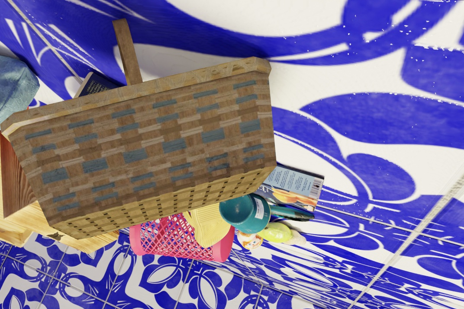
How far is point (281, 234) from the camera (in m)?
0.894
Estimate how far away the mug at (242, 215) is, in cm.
70.1
